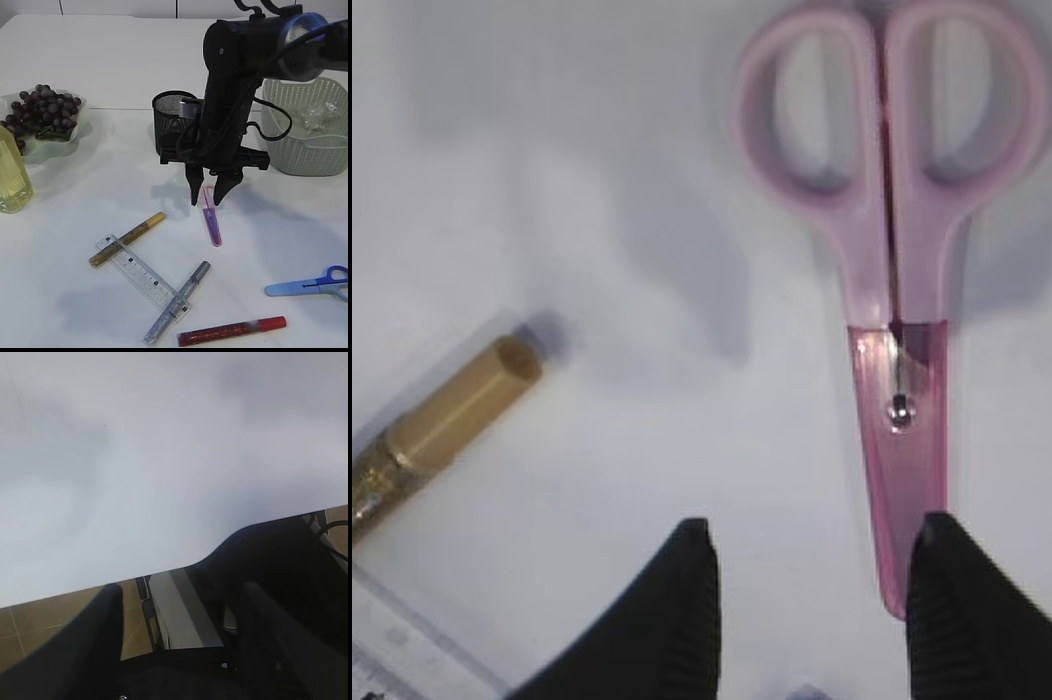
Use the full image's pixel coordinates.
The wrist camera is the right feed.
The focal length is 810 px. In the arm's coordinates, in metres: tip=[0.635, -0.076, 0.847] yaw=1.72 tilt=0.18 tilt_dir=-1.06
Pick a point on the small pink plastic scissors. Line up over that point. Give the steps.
Small pink plastic scissors: pixel (892, 299)
Going straight down, the gripper lands at: (841, 385)
Offset right in the image ≈ 0.009 m
Offset up in the image ≈ 0.020 m
Image right, in the arm's axes = (cos(yaw), sin(yaw)) = (cos(1.72), sin(1.72)) = (-0.149, 0.989)
Image up, in the arm's axes = (-sin(yaw), cos(yaw)) = (-0.989, -0.149)
Move = offset right × image right + offset up × image up = 0.009 × (-0.149, 0.989) + 0.020 × (-0.989, -0.149) = (-0.021, 0.006) m
Goal = tip + move = (0.635, -0.076) + (-0.021, 0.006) = (0.614, -0.070) m
Distance to move = √((-0.021)² + 0.006²) = 0.022 m
Lined up already (within 0.02 m)? 0.022 ≥ 0.02, so no
